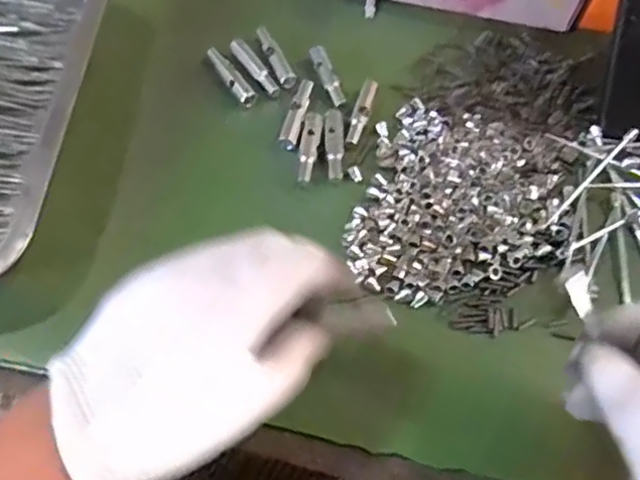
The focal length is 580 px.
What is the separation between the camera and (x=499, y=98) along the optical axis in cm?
38.4

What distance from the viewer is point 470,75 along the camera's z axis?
0.396 m

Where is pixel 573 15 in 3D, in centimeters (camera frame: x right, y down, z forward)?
(17.7, -15.6, 40.6)

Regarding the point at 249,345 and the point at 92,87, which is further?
the point at 92,87

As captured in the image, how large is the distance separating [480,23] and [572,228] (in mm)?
171

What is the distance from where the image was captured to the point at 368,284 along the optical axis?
0.334 m

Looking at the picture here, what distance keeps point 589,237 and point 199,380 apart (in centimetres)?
24.2

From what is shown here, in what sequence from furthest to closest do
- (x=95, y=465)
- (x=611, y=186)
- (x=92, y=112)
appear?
(x=92, y=112) > (x=611, y=186) > (x=95, y=465)

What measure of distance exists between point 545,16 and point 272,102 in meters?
0.199

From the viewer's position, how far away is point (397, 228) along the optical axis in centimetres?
34.8

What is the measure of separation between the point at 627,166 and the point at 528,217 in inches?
2.94

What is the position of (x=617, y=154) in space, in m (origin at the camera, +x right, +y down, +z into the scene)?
(0.186, -0.053, 0.359)

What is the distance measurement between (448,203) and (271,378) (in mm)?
169

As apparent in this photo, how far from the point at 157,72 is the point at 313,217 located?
0.158 metres

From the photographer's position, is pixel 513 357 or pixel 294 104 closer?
pixel 513 357

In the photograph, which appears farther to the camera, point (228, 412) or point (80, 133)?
point (80, 133)

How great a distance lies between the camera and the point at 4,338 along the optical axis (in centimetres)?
32.9

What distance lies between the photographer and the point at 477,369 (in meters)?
0.309

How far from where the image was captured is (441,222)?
34.7cm

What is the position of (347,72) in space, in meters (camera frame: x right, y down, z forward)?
(0.019, -0.113, 0.398)

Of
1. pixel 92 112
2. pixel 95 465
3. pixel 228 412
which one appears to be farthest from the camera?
pixel 92 112

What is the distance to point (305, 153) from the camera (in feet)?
1.215

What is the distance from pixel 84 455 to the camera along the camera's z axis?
208 mm
